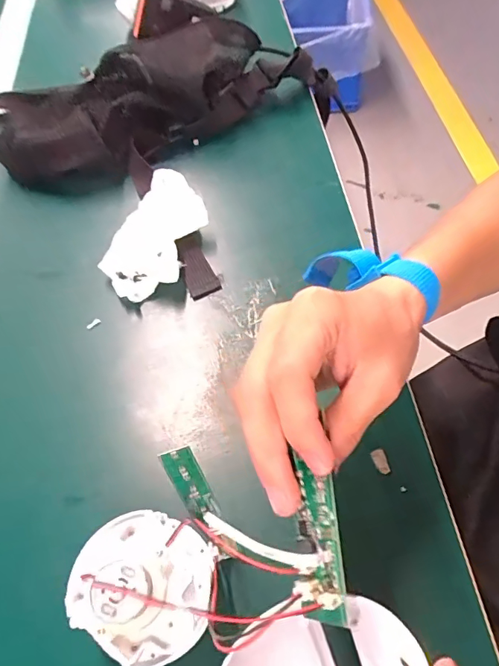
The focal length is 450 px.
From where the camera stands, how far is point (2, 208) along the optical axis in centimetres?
39.6

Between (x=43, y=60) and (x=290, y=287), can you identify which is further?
(x=43, y=60)

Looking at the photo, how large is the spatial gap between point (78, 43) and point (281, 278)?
523 millimetres

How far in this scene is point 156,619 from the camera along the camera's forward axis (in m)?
0.204

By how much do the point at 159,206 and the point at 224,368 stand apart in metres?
0.156

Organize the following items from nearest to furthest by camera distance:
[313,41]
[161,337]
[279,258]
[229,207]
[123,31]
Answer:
1. [161,337]
2. [279,258]
3. [229,207]
4. [123,31]
5. [313,41]

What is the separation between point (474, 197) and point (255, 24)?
48.0 cm

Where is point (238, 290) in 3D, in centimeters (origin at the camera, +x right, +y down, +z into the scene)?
(-0.9, -3.4, 36.7)

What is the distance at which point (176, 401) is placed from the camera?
31.9 centimetres

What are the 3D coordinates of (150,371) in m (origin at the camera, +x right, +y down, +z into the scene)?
(-0.072, 0.028, 0.330)

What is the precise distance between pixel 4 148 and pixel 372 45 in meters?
1.434

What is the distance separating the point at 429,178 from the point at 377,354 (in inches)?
84.40

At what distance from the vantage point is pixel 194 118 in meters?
0.462

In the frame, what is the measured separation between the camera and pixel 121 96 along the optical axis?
16.04 inches

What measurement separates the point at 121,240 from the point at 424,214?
1.330 metres

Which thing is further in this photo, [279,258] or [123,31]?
[123,31]

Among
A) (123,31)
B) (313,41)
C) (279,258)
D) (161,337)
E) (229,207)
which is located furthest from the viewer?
(313,41)

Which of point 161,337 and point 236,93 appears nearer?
point 161,337

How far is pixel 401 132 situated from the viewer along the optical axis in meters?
1.903

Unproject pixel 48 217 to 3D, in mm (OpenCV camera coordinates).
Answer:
(-183, -105, 413)

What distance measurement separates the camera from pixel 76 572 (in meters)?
0.222

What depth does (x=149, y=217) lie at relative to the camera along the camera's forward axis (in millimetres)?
385

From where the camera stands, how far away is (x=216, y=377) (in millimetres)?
325
